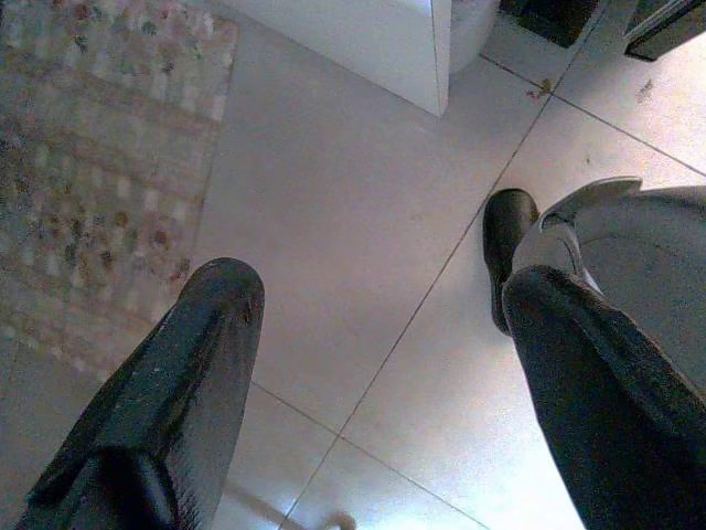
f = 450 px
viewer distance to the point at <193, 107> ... 65 cm.
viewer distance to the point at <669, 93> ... 53 cm.
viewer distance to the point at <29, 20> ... 68 cm.
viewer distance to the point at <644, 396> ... 6 cm.
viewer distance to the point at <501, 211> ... 58 cm.
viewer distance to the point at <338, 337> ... 66 cm.
